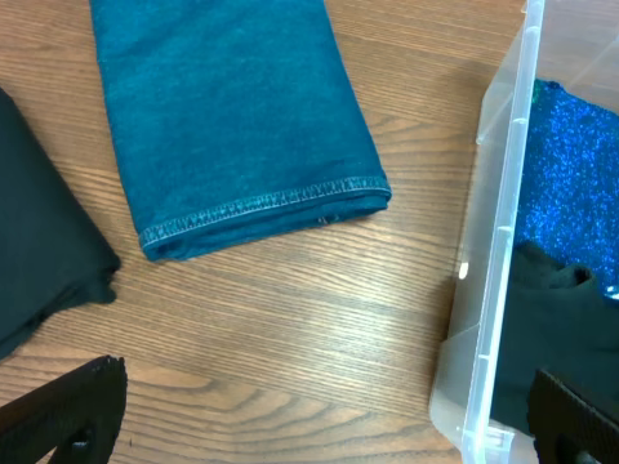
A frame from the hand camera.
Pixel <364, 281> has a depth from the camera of 38.0 cm.
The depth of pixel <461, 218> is 40.0 cm.
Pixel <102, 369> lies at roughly 8.9 cm from the camera.
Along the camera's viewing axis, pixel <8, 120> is 38.4 cm out.
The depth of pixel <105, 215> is 39.1 cm.
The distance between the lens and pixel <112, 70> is 37.9 cm.
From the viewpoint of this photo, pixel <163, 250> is 34.5 cm away.
